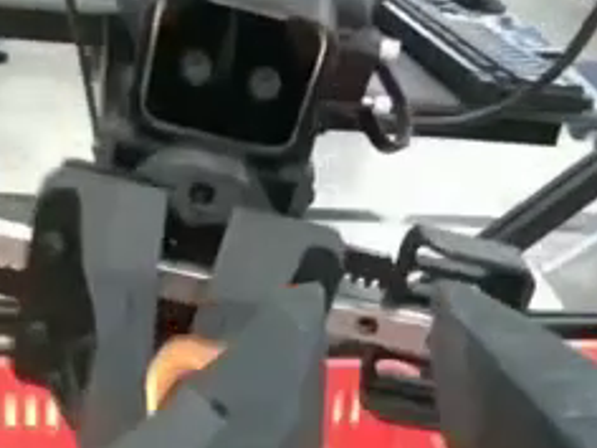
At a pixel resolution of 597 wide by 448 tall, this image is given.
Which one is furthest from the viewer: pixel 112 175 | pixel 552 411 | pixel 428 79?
pixel 428 79

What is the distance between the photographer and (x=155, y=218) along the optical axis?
186 mm

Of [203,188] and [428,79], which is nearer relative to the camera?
[203,188]

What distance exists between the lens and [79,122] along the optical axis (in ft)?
9.612

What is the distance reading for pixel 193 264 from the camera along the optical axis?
0.713 feet

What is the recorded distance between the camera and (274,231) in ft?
0.641

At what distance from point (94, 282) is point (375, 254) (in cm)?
8.3

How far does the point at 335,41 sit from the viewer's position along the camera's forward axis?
204 mm

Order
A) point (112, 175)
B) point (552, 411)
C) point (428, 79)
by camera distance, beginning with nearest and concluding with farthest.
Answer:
point (552, 411), point (112, 175), point (428, 79)

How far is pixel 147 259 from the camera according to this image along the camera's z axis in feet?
0.586

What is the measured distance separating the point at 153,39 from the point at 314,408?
14.7cm

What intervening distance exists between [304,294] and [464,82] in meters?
0.869

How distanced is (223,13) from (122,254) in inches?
2.62

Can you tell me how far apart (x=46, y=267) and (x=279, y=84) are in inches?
2.90

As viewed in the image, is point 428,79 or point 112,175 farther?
point 428,79

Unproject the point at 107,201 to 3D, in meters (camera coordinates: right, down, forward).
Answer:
(-0.044, -0.005, 0.187)

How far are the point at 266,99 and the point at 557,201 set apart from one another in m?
0.369

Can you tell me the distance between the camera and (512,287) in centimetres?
23.0

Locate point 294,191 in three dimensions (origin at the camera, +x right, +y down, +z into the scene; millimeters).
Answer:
(-1, -9, 222)

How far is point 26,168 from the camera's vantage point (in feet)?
8.457

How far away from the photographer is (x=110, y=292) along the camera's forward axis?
0.173m

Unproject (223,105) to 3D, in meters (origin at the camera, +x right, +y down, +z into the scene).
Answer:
(-0.020, -0.032, 0.216)
